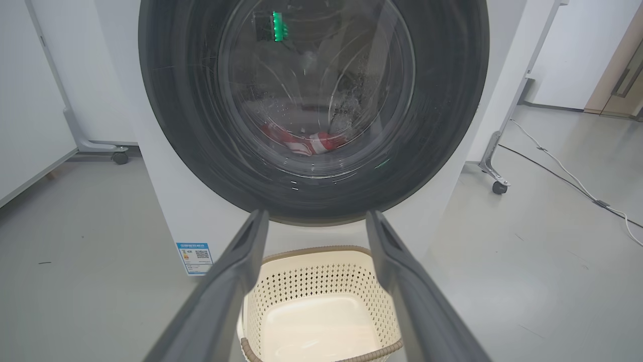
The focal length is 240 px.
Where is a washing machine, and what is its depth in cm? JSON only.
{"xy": [304, 98], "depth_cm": 44.0}
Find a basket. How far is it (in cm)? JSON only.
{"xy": [318, 317], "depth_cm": 52.9}
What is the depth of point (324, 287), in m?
0.555
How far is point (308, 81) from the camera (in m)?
0.419
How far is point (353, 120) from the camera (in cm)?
45.0
